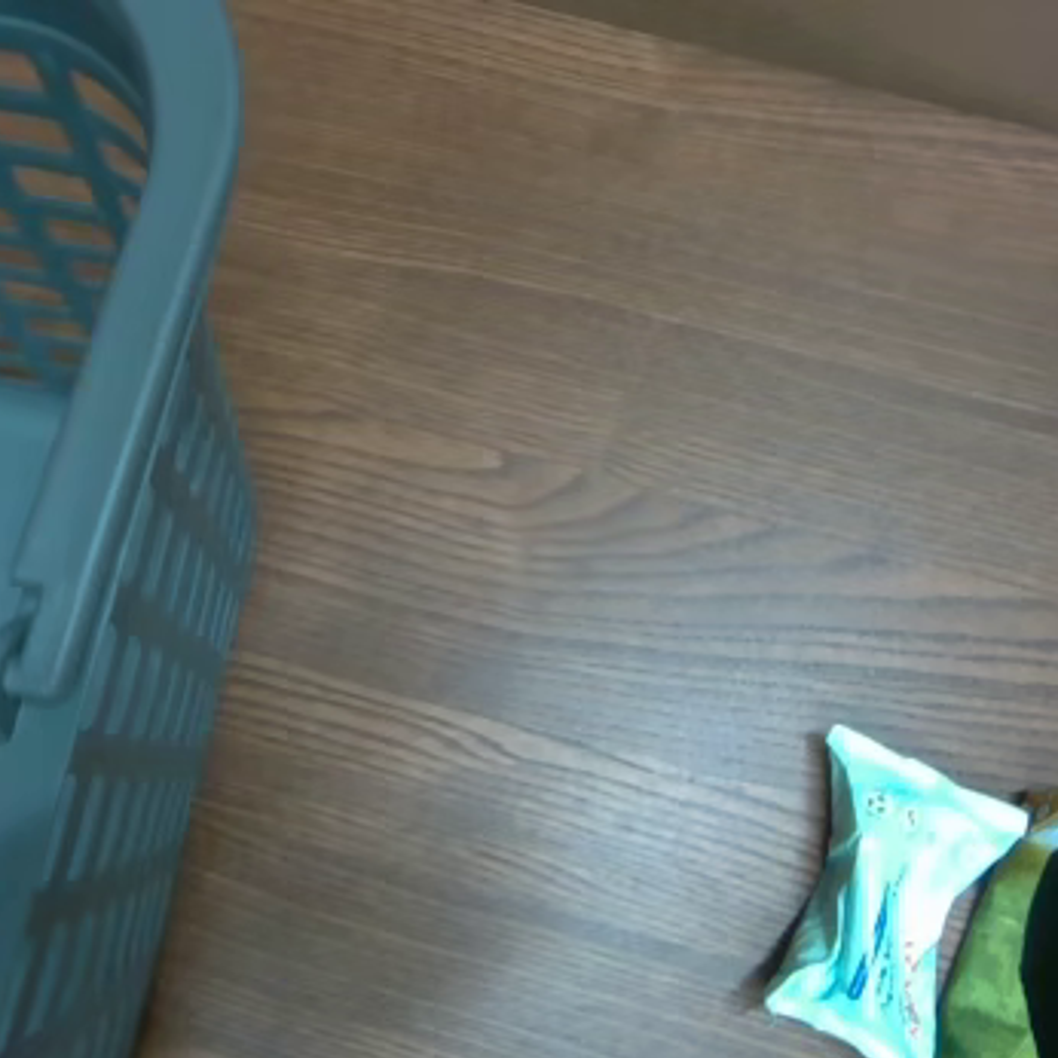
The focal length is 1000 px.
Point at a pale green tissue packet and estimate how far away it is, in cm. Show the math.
Position in the image: (921, 830)
Edge pixels: (838, 1035), (931, 770)
Size in pixels = sqrt((931 - 838)^2 + (1035 - 770)^2) = 281 px
Physical size ≈ 11.4 cm
Depth = focal length * physical size / size in pixels = 1000 * 11.4 / 281 = 40.6 cm
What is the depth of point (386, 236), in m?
0.502
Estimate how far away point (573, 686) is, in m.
0.448
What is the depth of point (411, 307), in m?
0.492
